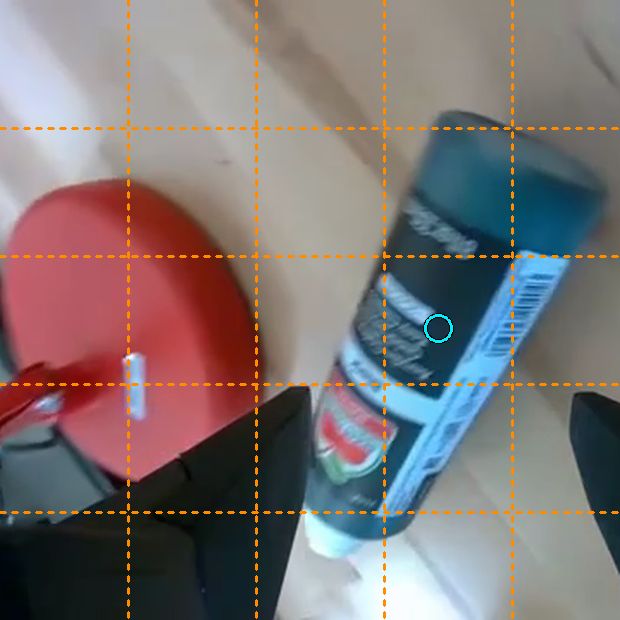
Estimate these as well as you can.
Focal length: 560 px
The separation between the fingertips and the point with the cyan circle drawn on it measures 4.0 cm.
